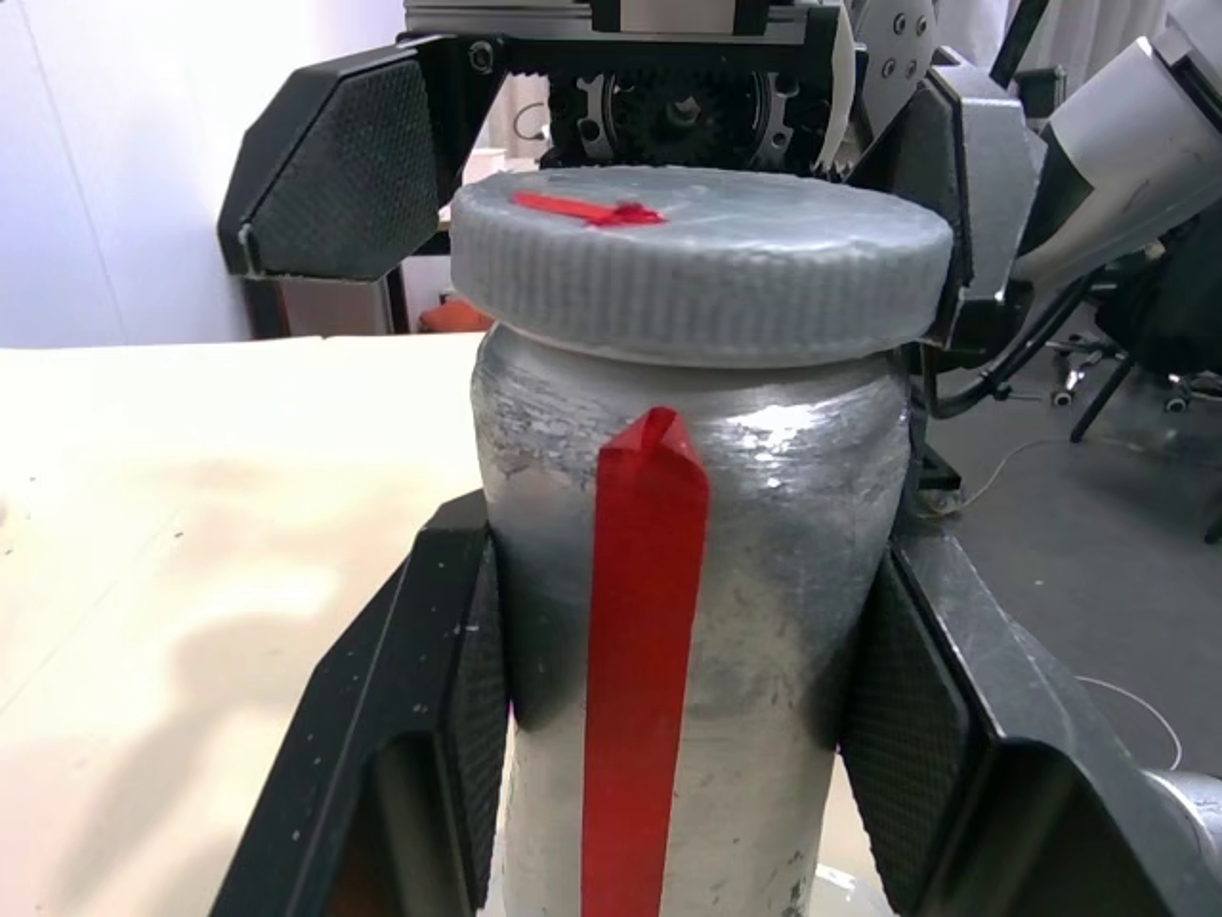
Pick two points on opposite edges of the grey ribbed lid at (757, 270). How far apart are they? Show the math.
True size ≈ 4.3 cm
Edge pixels: (454, 251), (941, 283)
Size in the image = sqrt((941 - 454)^2 + (283 - 251)^2) = 488 px
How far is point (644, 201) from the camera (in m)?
0.069
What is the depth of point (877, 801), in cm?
7.4
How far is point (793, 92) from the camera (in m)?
0.124
